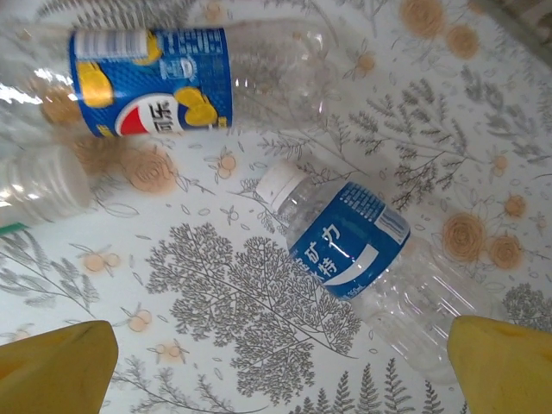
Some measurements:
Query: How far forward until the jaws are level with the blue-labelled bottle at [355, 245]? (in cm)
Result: Still 8.8 cm.
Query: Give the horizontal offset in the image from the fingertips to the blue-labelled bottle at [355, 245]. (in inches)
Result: From here, 1.6 in to the right.
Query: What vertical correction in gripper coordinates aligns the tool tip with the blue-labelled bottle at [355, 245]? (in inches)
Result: Shift 1.0 in down.
